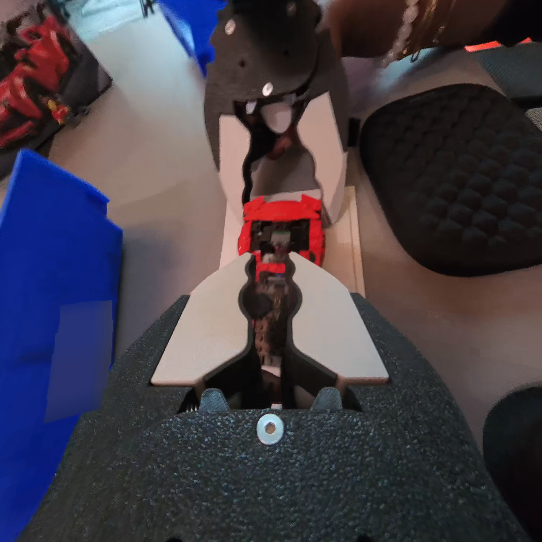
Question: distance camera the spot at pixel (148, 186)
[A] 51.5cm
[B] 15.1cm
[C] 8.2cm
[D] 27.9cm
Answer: D

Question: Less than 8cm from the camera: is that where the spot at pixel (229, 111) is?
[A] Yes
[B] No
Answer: B

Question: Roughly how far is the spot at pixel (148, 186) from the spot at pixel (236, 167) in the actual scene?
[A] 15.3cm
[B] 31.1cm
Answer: A

